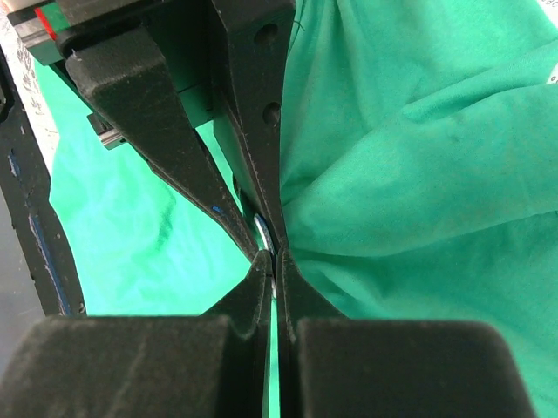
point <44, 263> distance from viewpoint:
43 centimetres
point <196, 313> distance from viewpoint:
28 centimetres
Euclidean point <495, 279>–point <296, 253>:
10 centimetres
